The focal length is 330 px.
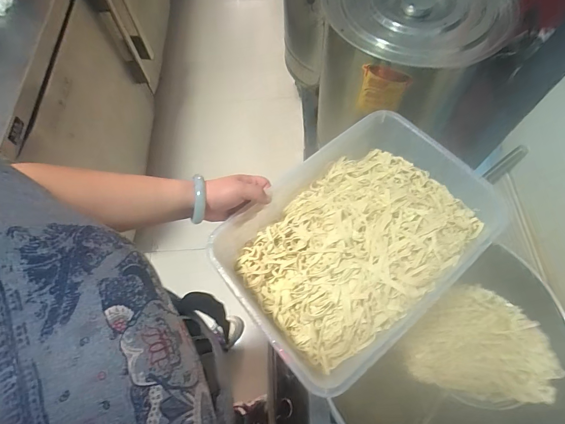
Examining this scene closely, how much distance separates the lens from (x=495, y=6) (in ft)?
1.943

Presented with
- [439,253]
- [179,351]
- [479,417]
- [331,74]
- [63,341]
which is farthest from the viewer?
[331,74]

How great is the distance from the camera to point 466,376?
0.494 metres

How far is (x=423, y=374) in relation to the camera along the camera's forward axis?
0.491 meters

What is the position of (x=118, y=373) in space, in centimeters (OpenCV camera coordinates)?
(-9.9, 9.8, 20.3)

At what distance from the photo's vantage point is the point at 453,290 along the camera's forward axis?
545mm

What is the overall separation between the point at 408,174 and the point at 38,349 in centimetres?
51.4

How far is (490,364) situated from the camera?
491 millimetres

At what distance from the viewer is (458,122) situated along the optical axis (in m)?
0.813

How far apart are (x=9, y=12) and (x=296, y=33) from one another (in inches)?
31.44

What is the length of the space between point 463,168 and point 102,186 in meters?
0.497

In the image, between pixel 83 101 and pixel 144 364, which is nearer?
pixel 144 364

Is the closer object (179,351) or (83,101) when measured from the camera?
(179,351)

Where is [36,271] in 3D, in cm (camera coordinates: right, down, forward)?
(-14.6, 3.5, 19.9)

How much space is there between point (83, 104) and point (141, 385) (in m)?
1.294

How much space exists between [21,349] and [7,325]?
0.048 ft

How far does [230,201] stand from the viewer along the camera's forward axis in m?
0.457

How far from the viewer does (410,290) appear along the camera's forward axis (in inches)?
16.71

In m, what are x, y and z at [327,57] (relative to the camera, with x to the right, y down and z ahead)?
(0.093, -0.318, 0.689)

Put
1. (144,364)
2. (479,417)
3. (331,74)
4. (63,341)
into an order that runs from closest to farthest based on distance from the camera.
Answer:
(63,341), (144,364), (479,417), (331,74)

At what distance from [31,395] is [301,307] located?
1.133 feet

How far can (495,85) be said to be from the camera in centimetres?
73.5

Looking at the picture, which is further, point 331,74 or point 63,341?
point 331,74
